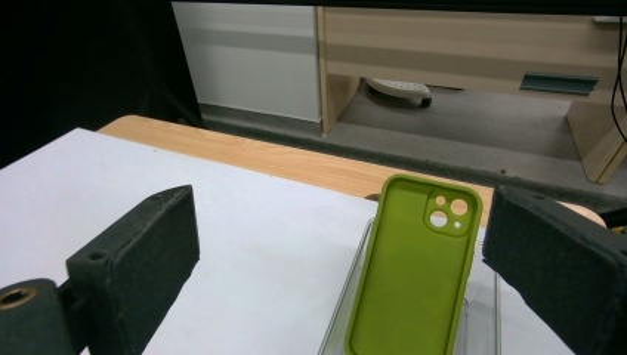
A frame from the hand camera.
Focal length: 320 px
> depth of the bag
I can't find the bag in this picture.
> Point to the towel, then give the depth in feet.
I'd need a view that shows the towel, and this one doesn't.
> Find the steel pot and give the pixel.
No steel pot in view, so I can't say.
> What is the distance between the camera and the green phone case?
0.8 feet.
